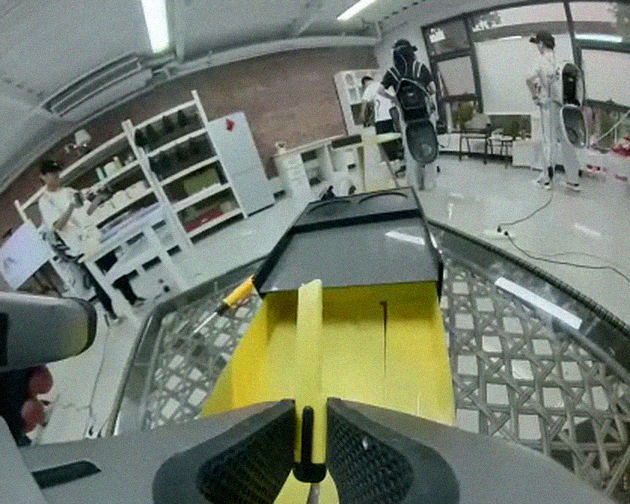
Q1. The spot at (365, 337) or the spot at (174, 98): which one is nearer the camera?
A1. Of the spot at (365, 337) and the spot at (174, 98), the shallower in depth is the spot at (365, 337).

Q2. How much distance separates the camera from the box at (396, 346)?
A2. The camera depth at the box at (396, 346) is 0.20 m.

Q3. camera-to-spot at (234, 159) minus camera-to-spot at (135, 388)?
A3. Behind the spot at (135, 388), at a greater camera distance, sits the spot at (234, 159), by 2.97 m.

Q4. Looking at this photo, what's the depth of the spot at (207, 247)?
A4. The camera is separated from the spot at (207, 247) by 2.95 m.

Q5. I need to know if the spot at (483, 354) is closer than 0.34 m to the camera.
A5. Yes

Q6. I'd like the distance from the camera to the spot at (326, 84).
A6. Relative to the camera, the spot at (326, 84) sits at a depth of 4.00 m.

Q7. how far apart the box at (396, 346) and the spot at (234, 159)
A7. The real-world distance between the box at (396, 346) and the spot at (234, 159) is approximately 3.59 m.

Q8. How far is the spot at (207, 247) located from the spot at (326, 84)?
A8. Taking depth into account, the spot at (207, 247) and the spot at (326, 84) are 3.70 m apart.

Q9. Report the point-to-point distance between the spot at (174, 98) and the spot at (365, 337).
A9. Taking depth into account, the spot at (174, 98) and the spot at (365, 337) are 4.37 m apart.

